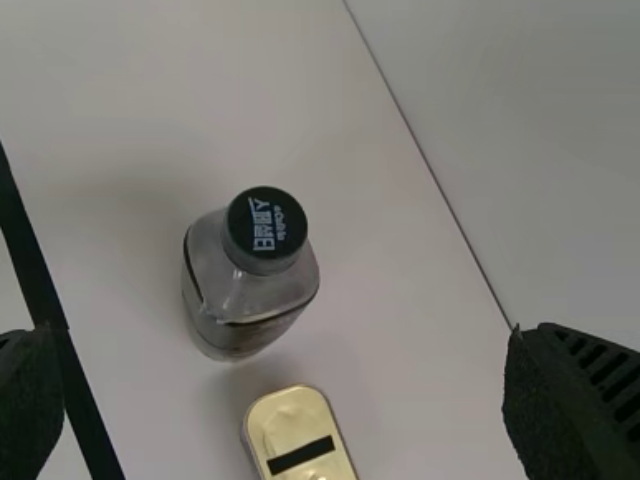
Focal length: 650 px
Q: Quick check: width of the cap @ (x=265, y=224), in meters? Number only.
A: 0.039
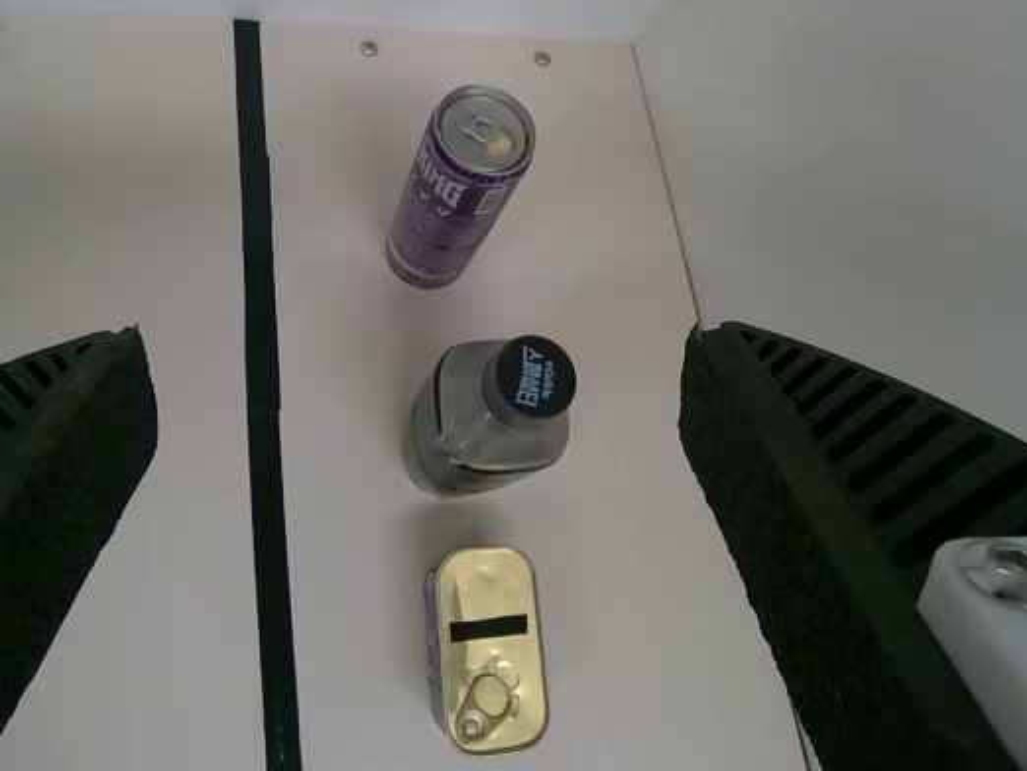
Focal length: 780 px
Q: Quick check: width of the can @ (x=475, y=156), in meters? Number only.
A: 0.054
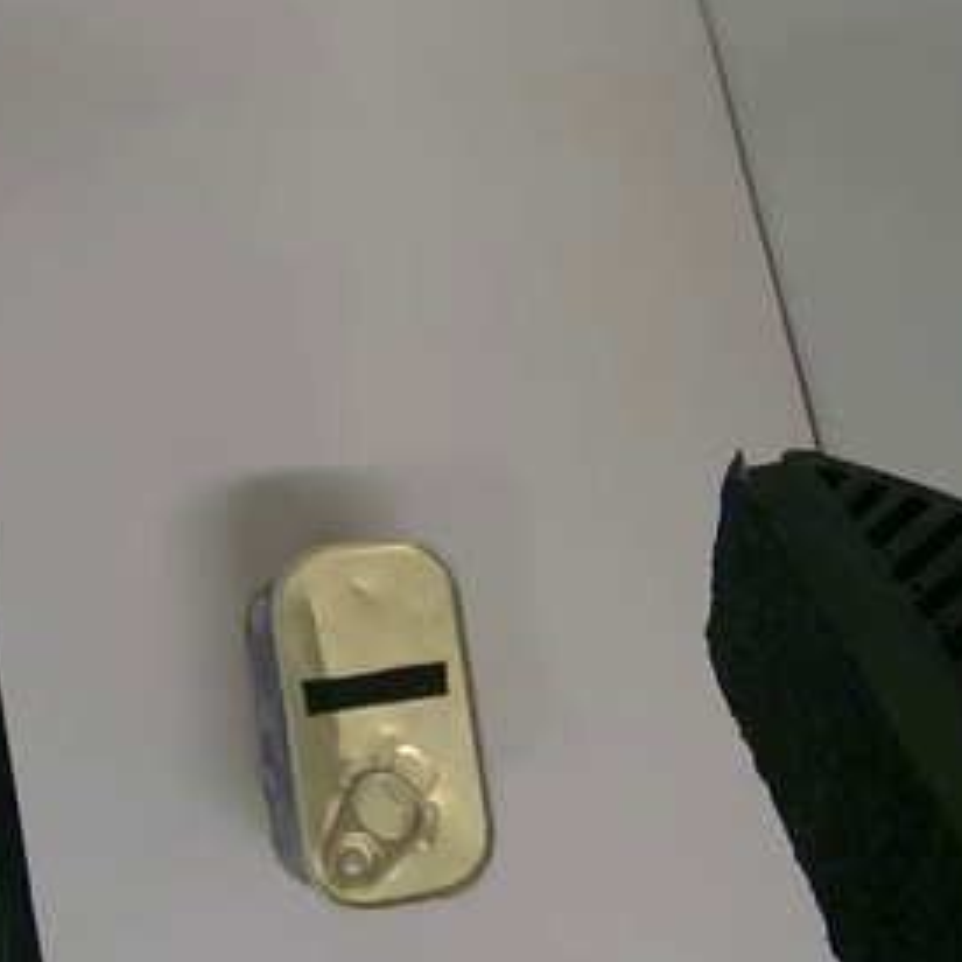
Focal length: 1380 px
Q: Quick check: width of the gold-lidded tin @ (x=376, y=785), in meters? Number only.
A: 0.061
